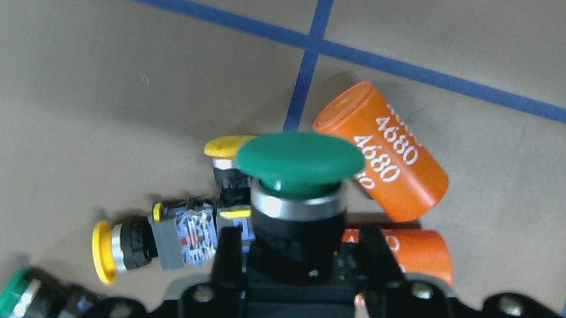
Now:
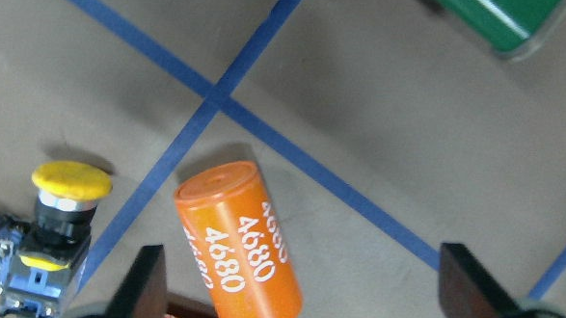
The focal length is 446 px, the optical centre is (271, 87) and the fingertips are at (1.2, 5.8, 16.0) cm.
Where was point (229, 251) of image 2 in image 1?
[378, 148]
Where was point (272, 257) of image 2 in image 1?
[411, 143]
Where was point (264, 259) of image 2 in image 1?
[406, 146]
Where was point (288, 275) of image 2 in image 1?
[428, 155]
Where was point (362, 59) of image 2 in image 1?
out of view
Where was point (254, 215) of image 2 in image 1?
[385, 114]
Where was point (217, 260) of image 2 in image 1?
[371, 159]
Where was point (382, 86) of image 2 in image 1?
out of view
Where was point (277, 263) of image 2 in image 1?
[416, 147]
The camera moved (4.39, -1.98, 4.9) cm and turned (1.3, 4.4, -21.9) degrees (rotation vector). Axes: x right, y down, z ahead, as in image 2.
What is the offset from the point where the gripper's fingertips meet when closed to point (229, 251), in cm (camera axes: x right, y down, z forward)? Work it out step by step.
Same point in image 1: (378, 148)
Lens distortion: small
With the camera's turn undone = (378, 148) rotated by (-1.3, -4.4, 21.9) degrees = (312, 186)
Disparity in x = 312 - 229 = 83 px
Pixels from centre = 312 - 271 = 41 px
Depth = (focal length · move right - pixels from centre · move ahead) / disparity = (446 · 4.39 - 41 · 4.9) / 83 = (1957.94 - 200.9) / 83 = 1757.04 / 83 = 21.2 cm
Right of the camera = (x - centre x) · depth / focal length = (229 - 271) · 21.2 / 446 = -2.0 cm
Down from the camera = (y - centre y) · depth / focal length = (251 - 87) · 21.2 / 446 = 7.8 cm
From the fingertips = (right, down, depth) - fingertips = (-2.0, 7.8, 21.2) - (1.2, 5.8, 16.0) = (-3.2, 2.0, 5.2) cm
Between the fingers? no
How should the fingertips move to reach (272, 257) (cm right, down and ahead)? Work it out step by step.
Same point in image 1: (411, 143)
Lens distortion: small
With the camera's turn undone = (411, 143) rotated by (-1.3, -4.4, 21.9) degrees = (343, 193)
Disparity in x = 343 - 272 = 71 px
Pixels from centre = 343 - 271 = 72 px
Depth = (focal length · move right - pixels from centre · move ahead) / disparity = (446 · 4.39 - 72 · 4.9) / 71 = (1957.94 - 352.8) / 71 = 1605.14 / 71 = 22.6 cm
Right of the camera = (x - centre x) · depth / focal length = (272 - 271) · 22.6 / 446 = 0.1 cm
Down from the camera = (y - centre y) · depth / focal length = (257 - 87) · 22.6 / 446 = 8.6 cm
From the fingertips = (right, down, depth) - fingertips = (0.1, 8.6, 22.6) - (1.2, 5.8, 16.0) = (-1.1, 2.8, 6.6) cm
Between the fingers? no
